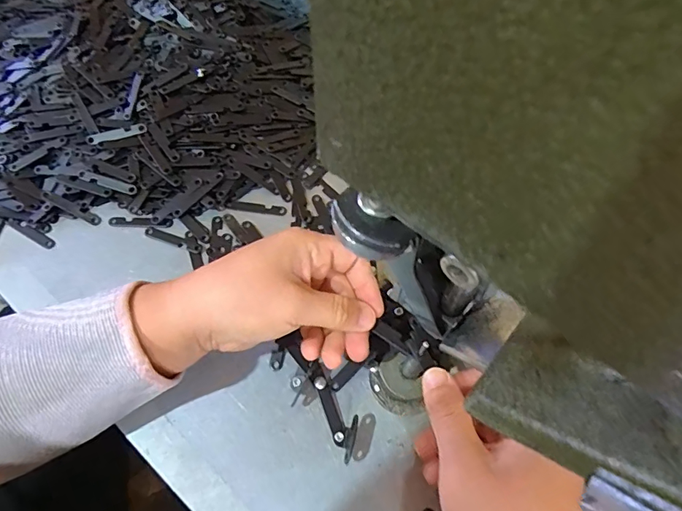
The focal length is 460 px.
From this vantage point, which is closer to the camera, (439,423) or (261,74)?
(439,423)

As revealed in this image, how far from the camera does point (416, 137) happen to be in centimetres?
7.7

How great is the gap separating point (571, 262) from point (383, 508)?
0.26 meters

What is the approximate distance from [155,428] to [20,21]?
43.9cm

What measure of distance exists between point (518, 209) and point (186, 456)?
0.29 metres

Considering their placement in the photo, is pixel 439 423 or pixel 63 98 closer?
pixel 439 423

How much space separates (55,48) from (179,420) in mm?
378

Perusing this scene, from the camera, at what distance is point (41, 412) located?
0.25 m

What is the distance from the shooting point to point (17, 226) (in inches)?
14.59

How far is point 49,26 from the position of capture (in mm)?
453

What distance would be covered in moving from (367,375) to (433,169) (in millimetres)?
259

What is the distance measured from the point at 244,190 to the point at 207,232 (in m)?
0.05

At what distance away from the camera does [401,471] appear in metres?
0.29

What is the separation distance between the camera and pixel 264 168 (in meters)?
0.39

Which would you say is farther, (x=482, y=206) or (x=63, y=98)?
(x=63, y=98)

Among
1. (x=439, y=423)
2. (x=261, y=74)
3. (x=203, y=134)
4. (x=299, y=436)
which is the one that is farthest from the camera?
(x=261, y=74)

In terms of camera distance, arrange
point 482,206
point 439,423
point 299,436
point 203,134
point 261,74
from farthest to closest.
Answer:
1. point 261,74
2. point 203,134
3. point 299,436
4. point 439,423
5. point 482,206

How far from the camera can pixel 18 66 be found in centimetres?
44.3

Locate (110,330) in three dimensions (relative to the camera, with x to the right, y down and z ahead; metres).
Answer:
(-0.127, 0.041, 0.251)

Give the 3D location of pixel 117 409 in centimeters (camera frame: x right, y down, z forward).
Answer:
(-13.1, 9.0, 26.6)

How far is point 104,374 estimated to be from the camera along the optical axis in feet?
0.82

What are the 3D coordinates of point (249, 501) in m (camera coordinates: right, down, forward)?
(-0.057, 0.152, 0.282)

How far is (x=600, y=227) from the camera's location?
0.07 meters
